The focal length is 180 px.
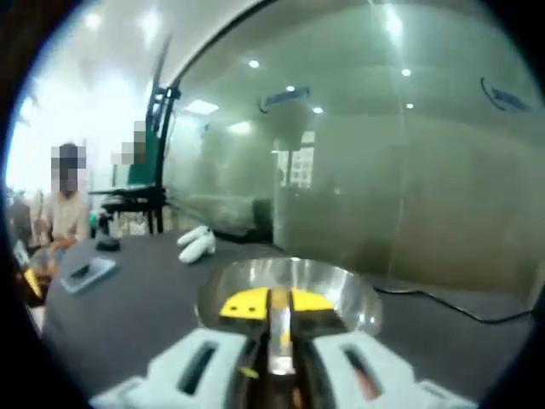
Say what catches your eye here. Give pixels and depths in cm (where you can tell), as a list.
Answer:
- cable (442,301)
- bowl (341,285): 21.7 cm

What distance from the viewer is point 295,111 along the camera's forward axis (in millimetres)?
530

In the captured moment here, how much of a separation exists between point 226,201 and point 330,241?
51.3cm

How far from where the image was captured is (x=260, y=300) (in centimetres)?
9.0

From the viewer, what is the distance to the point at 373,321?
13.2cm

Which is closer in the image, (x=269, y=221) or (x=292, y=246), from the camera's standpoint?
(x=292, y=246)

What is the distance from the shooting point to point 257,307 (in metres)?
0.082

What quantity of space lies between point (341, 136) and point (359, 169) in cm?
10.5

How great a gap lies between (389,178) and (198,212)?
3.259 feet

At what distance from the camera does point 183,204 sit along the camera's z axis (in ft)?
3.822

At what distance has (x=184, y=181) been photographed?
1.149 meters

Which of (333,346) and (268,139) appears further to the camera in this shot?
(268,139)

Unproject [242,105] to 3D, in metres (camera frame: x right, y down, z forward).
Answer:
(-0.168, -0.451, 0.696)

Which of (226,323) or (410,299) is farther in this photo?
(410,299)

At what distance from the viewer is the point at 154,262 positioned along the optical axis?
1.167 ft

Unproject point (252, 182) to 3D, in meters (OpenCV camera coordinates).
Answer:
(-0.106, -0.092, 0.683)

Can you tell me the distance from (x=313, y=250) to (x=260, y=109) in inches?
21.98

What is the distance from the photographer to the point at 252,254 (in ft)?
1.663
